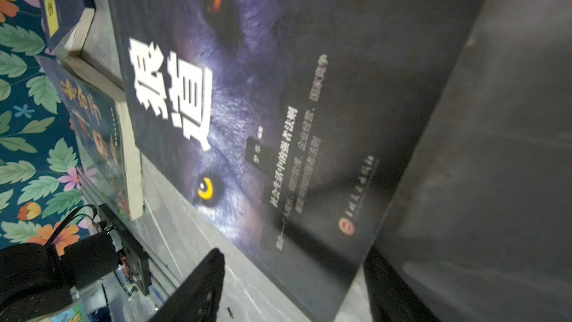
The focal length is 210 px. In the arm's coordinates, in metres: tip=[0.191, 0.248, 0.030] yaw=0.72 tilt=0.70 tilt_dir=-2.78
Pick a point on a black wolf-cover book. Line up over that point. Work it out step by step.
Black wolf-cover book: pixel (287, 59)
Where the gripper would land: (305, 242)
Error right in the image ≈ -0.004 m
Error up in the image ≈ 0.079 m
Image right, in the arm's axes = (cos(yaw), sin(yaw)) = (cos(0.72), sin(0.72)) = (0.752, 0.659)
Image up, in the arm's axes = (-sin(yaw), cos(yaw)) = (-0.659, 0.752)
Move = error right × image right + error up × image up = -0.004 × (0.752, 0.659) + 0.079 × (-0.659, 0.752) = (-0.055, 0.057) m
Goal = tip + move = (0.191, 0.248) + (-0.055, 0.057) = (0.136, 0.305) m
Distance to move = √((-0.055)² + 0.057²) = 0.079 m
Lined up before moving (within 0.02 m)? 0.079 ≥ 0.02, so no
